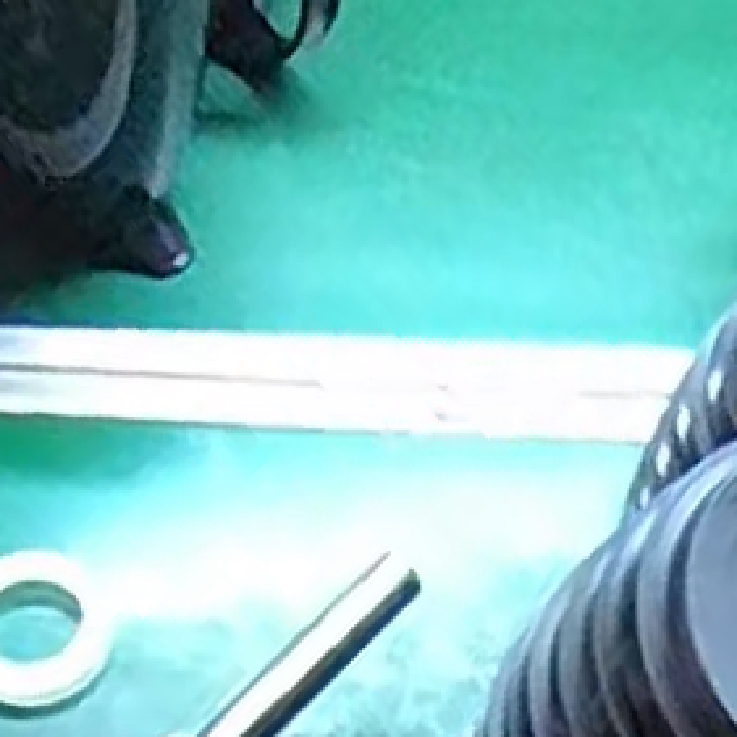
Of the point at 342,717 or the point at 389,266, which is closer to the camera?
the point at 342,717

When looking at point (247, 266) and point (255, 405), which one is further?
point (247, 266)

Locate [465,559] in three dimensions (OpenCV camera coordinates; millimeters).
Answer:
(36, 70, 621)

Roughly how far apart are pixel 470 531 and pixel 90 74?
23.6 cm

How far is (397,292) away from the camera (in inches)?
30.35

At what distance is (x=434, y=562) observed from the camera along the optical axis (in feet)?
2.029

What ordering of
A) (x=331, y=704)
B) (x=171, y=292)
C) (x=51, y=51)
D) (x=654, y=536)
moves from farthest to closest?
(x=171, y=292), (x=51, y=51), (x=331, y=704), (x=654, y=536)

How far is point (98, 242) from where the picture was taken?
717 millimetres

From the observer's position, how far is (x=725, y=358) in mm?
568

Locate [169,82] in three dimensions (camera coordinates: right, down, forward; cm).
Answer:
(-8.1, -11.7, 68.9)

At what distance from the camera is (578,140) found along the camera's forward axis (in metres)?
0.802

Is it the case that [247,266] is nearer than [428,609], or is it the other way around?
[428,609]

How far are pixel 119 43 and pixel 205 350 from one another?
0.131m

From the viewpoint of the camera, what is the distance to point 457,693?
1.966 feet

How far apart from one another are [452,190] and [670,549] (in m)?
0.361

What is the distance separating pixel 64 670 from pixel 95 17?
0.251 meters

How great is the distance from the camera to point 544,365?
70.2 cm

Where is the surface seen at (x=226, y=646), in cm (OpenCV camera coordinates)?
(-5.2, 10.2, 61.2)

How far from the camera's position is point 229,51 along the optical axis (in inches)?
27.81

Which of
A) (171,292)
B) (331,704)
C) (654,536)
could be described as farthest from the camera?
(171,292)

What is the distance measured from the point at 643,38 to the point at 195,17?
251mm

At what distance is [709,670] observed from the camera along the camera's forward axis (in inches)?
16.57

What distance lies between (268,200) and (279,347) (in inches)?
2.90
